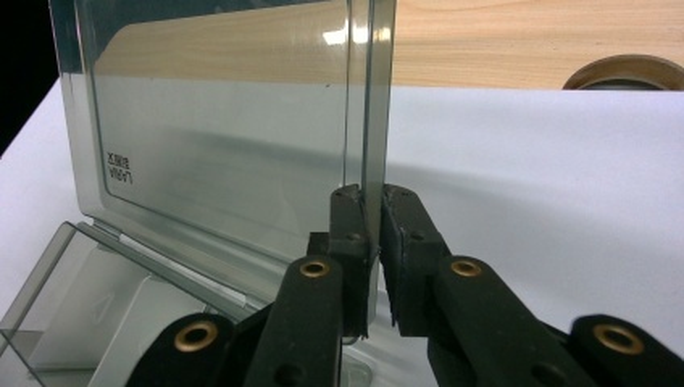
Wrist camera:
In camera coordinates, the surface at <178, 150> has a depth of 18 cm.
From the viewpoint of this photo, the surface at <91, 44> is 18 cm away.
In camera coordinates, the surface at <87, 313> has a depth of 18 cm.
